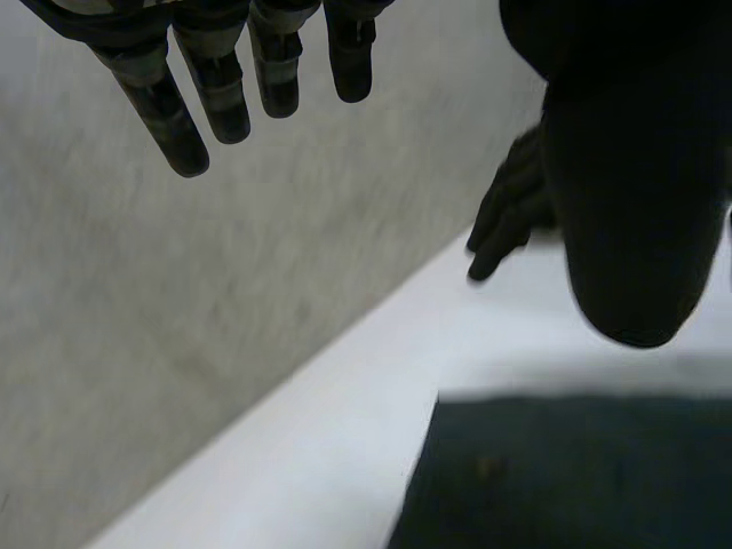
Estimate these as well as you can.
Distance of the spot at pixel <610, 359> relative to the spot at pixel <106, 286>? Measure in inches. Answer: 22.1 inches.
between the spot at pixel <26, 527> and the spot at pixel <381, 138> which is further from camera Answer: The spot at pixel <381, 138>.
Does the camera see the spot at pixel <610, 359> from a shorter distance than the spot at pixel <106, 286>? Answer: Yes.
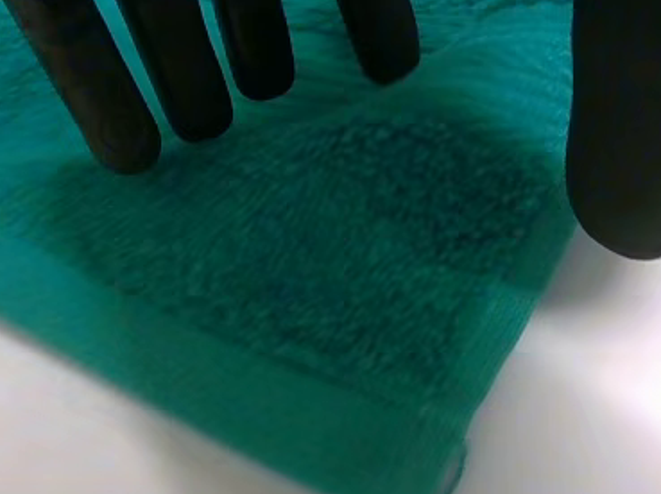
Distance of the spot at pixel <160, 360> relative to the spot at pixel <491, 328>? Measure in inches. Answer: 2.9 inches.
Does the camera see the spot at pixel <219, 484> from a shorter distance than the spot at pixel <9, 321>? Answer: Yes.
